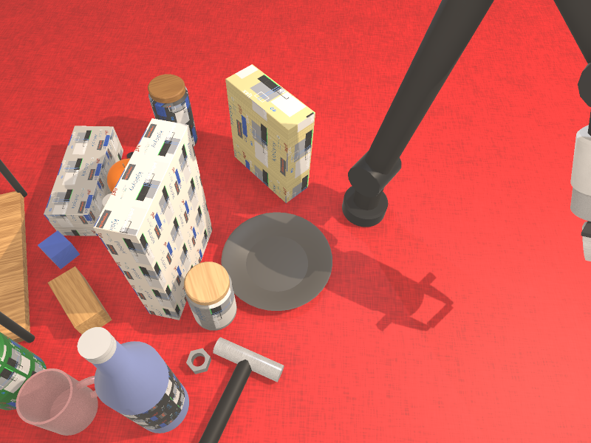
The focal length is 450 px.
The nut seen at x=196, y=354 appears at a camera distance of 27.4 in.
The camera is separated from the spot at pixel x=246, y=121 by 31.4 in.
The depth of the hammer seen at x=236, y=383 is 26.1 in.
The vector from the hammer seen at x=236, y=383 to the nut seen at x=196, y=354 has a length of 3.3 in.
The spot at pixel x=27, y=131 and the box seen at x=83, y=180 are 10.7 in apart.
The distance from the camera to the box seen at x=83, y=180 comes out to 31.4 in.
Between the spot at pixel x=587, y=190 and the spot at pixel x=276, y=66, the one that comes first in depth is the spot at pixel x=587, y=190.
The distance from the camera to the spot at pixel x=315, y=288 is 29.9 in.
